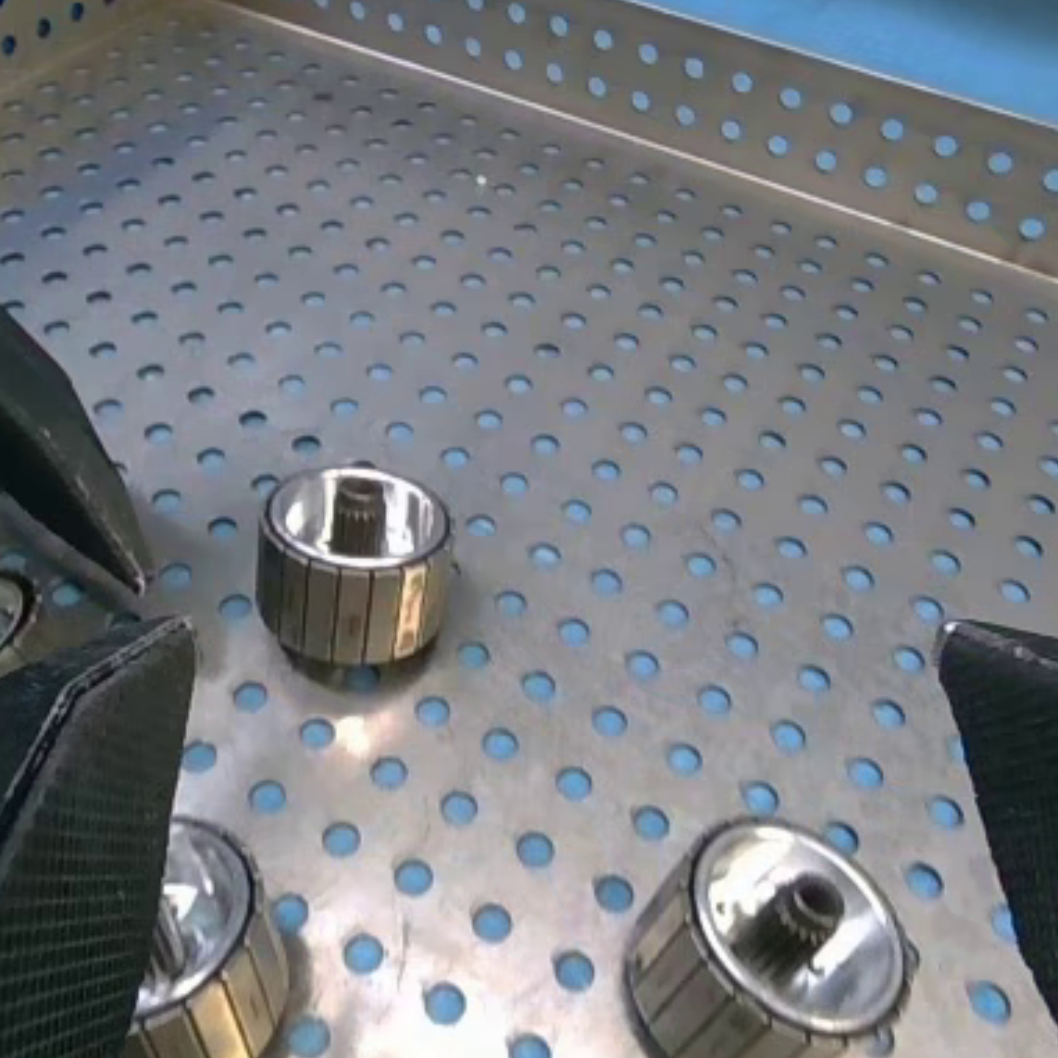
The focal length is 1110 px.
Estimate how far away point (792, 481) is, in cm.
23.9
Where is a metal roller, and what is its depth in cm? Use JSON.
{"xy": [356, 537], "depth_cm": 20.4}
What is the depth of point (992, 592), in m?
0.223
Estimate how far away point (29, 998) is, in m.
0.065
